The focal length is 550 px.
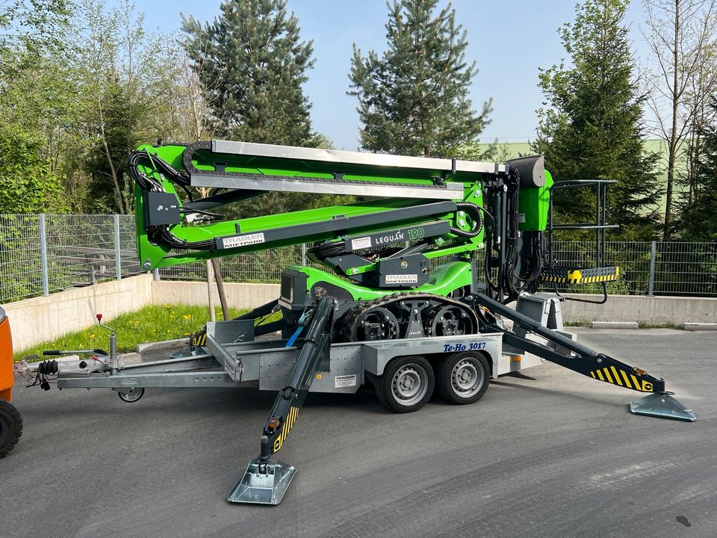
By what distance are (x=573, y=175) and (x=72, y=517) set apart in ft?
48.2

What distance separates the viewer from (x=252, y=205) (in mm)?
17969

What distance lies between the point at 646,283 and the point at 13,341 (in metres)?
12.5

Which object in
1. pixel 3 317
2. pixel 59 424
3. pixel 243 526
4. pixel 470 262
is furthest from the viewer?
pixel 470 262

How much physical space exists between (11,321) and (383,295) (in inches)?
243

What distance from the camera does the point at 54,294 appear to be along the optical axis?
9.95 m

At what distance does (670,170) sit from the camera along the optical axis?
16828mm

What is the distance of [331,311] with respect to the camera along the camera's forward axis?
603 centimetres

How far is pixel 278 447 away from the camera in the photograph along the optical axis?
451 cm

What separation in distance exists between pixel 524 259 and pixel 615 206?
9.19m

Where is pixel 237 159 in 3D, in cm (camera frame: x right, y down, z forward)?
(-130, -118, 594)

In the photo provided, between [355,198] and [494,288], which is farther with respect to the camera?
[355,198]

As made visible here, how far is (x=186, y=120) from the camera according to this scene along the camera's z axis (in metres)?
18.3

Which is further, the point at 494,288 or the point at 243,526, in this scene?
the point at 494,288

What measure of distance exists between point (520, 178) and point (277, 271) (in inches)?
259

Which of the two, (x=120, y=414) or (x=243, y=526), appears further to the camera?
(x=120, y=414)

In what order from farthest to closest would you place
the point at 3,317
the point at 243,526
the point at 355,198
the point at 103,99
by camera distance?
the point at 103,99 → the point at 355,198 → the point at 3,317 → the point at 243,526

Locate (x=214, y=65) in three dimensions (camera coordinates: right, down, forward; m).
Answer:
(-5.00, -7.08, 19.22)

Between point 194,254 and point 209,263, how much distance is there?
4617mm

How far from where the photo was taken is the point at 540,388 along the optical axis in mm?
7277

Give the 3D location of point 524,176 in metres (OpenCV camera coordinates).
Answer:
(2.24, -1.24, 7.45)

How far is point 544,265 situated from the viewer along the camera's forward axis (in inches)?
303

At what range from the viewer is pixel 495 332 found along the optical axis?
22.8 feet
